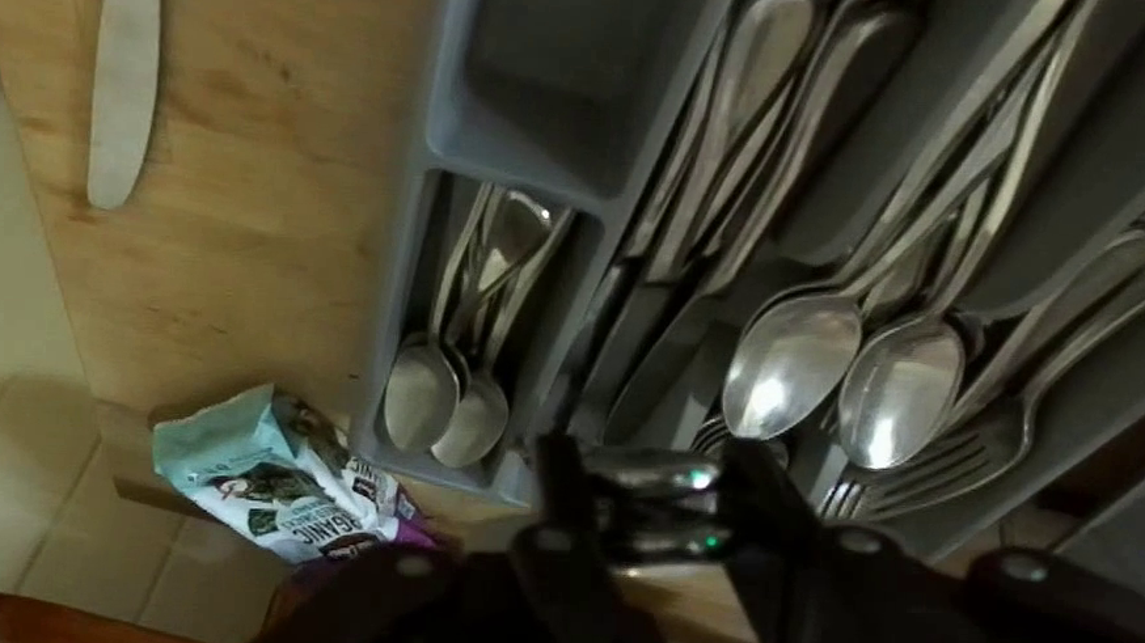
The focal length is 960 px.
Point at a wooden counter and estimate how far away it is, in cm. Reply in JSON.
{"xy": [243, 157], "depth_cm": 36.7}
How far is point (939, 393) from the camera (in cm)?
34.7
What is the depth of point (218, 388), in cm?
49.2
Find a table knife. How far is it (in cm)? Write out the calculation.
Location: (127, 66)
Opposite edges: (94, 62), (158, 68)
Apparent span = sqrt((158 - 94)^2 + (68 - 62)^2) = 64 px
Physical span: about 2.4 cm
Distance = focal length * physical span / apparent span = 960 * 2.4 / 64 = 36.0 cm
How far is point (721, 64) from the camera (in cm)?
27.0
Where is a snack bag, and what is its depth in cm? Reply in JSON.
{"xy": [282, 485], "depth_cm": 48.6}
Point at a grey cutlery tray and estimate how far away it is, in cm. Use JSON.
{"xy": [578, 26], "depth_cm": 29.2}
